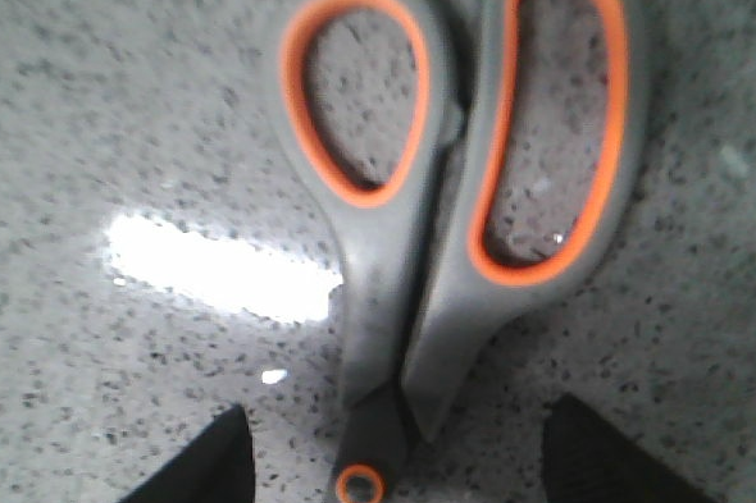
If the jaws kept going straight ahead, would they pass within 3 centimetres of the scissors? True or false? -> True.
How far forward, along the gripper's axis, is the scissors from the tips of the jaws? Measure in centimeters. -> The remaining forward travel before the fingers are even with the scissors is 2.3 centimetres.
